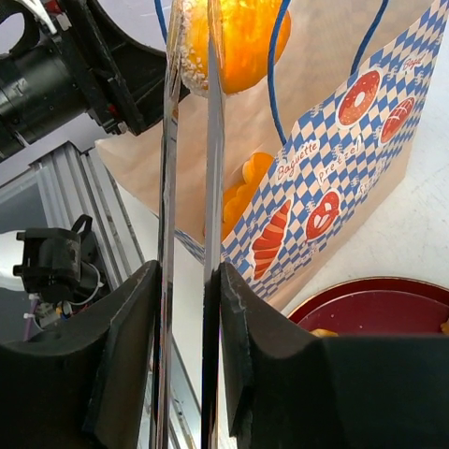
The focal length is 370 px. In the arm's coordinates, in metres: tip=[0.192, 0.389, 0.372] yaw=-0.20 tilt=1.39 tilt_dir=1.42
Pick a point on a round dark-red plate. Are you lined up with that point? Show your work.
Round dark-red plate: pixel (375, 304)
Where the gripper would land if lowered vertically: (281, 375)
Offset right in the image ≈ 0.120 m
Offset up in the image ≈ 0.075 m
Image right, in the arm's axes = (cos(yaw), sin(yaw)) = (cos(-0.20), sin(-0.20)) = (0.980, -0.199)
Image up, in the arm's axes = (-sin(yaw), cos(yaw)) = (0.199, 0.980)
Move = offset right · image right + offset up · image up = 0.120 · (0.980, -0.199) + 0.075 · (0.199, 0.980) = (0.133, 0.050) m
Target = tip + move = (0.192, 0.389) + (0.133, 0.050) = (0.325, 0.439) m
Length of the move = √(0.133² + 0.050²) = 0.142 m
Lined up (within 0.02 m)? 0.142 ≥ 0.02, so no
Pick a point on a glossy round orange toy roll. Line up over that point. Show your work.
Glossy round orange toy roll: pixel (248, 19)
Where the gripper would land if lowered vertically: (281, 375)
Offset right in the image ≈ 0.033 m, ignoring height (the point only appears left of the landing spot because of the viewpoint)
Offset up in the image ≈ 0.149 m
Image right, in the arm's axes = (cos(yaw), sin(yaw)) = (cos(-0.20), sin(-0.20)) = (0.980, -0.199)
Image up, in the arm's axes = (-sin(yaw), cos(yaw)) = (0.199, 0.980)
Move = offset right · image right + offset up · image up = 0.033 · (0.980, -0.199) + 0.149 · (0.199, 0.980) = (0.062, 0.139) m
Target = tip + move = (0.192, 0.389) + (0.062, 0.139) = (0.254, 0.528) m
Length of the move = √(0.062² + 0.139²) = 0.152 m
Lined up before moving (within 0.02 m)? 0.152 ≥ 0.02, so no
